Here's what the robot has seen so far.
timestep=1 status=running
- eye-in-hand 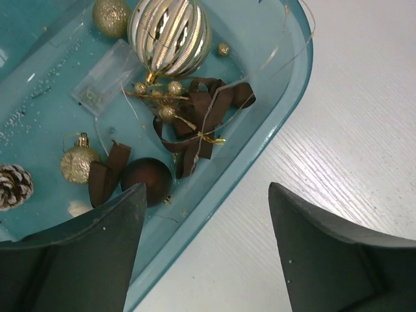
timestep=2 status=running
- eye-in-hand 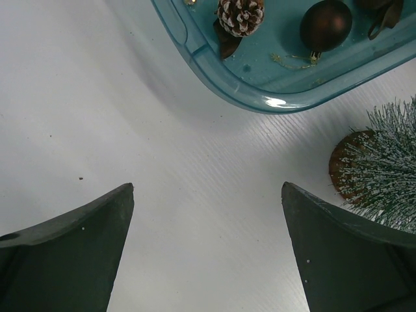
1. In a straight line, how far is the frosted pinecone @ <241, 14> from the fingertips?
roughly 17.1 centimeters
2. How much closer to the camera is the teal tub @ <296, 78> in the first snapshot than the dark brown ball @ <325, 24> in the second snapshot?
4.2 centimeters
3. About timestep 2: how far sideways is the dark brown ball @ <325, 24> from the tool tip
11.1 centimeters to the right
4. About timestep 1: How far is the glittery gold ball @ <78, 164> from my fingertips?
roughly 15.3 centimeters
